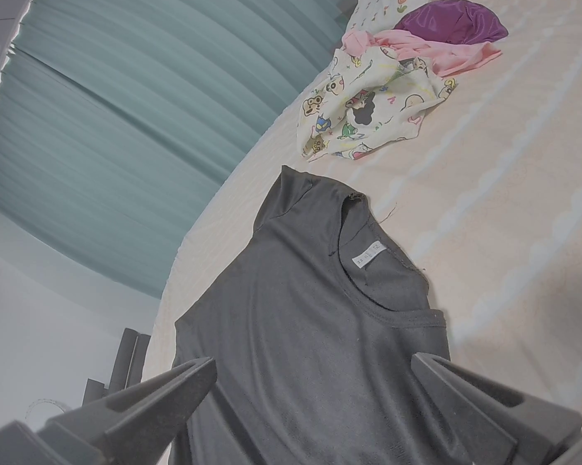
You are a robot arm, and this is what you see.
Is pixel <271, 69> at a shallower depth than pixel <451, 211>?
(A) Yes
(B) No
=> (B)
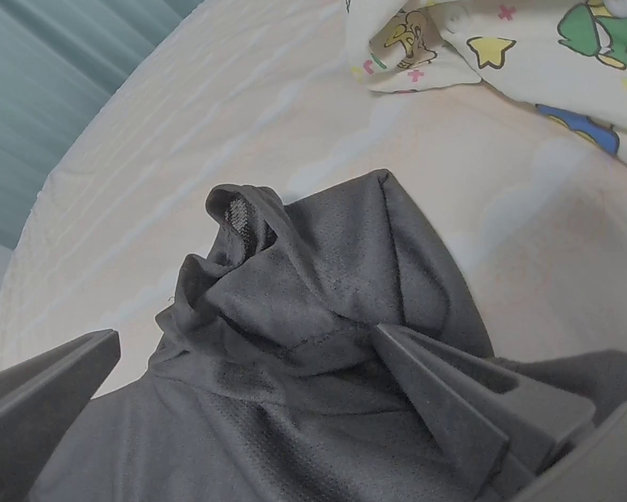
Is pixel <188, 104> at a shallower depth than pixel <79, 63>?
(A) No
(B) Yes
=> (B)
